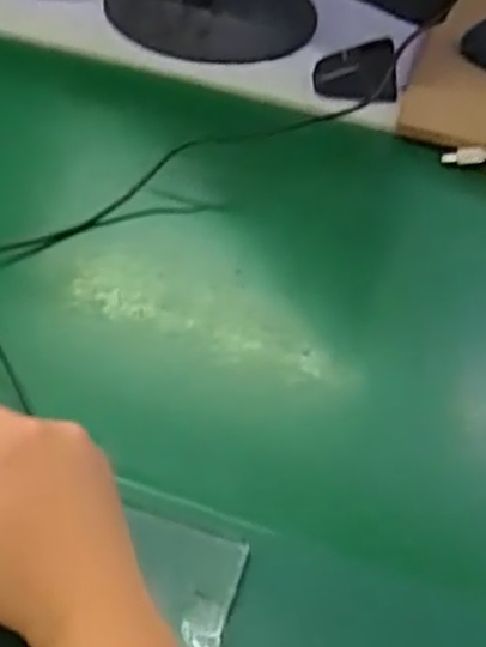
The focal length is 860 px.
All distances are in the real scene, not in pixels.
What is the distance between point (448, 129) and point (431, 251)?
11.8 cm

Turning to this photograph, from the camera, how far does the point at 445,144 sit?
2.292 feet

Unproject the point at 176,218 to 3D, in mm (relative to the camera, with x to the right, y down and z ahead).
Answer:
(-48, -74, 624)

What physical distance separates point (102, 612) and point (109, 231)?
32.2cm

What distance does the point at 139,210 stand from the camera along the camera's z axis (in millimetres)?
618

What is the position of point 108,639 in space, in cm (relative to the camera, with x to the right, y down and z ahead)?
(-5.5, 13.0, 34.1)

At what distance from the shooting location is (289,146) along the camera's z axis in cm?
65.7

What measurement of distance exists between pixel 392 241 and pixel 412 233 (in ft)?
0.06

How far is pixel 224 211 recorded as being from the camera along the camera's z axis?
0.63 meters

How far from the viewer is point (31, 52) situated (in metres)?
0.76

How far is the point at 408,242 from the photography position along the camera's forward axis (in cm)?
64.7

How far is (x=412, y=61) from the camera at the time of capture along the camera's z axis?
751 mm

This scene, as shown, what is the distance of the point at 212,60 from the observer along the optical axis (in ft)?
2.50

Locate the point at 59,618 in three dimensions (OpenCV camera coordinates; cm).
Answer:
(-7.6, 12.2, 34.2)

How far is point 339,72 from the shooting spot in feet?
2.38
